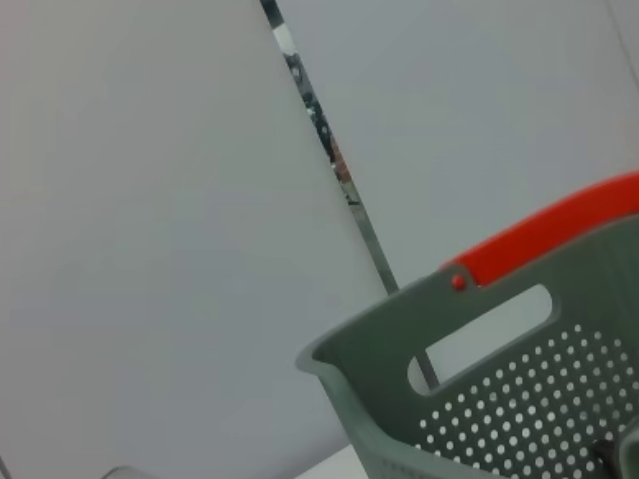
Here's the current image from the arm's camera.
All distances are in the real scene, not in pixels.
Based on this photo, what's the distance between the point at (350, 269) and the point at (615, 269)? Tell me briefly.

That's roughly 39.4 cm.

how far away is the point at (46, 161) from the point at (450, 77)
Tell me briefly.

Straight line: 36.4 cm.

Find the distance between the point at (615, 269) and the camera. Tell me briefly.

Estimated at 62.6 cm.

Figure out the depth difference between the point at (201, 54) and the closer point at (450, 77)
Tell me briefly.

15.0 cm farther.

At what distance from the camera does the point at (506, 125) appear? Tell me briefly.

Around 74.6 cm.

How far is it from the point at (201, 54) over to the point at (506, 125)? Tell me briefly.

Roughly 32.4 cm in a straight line.

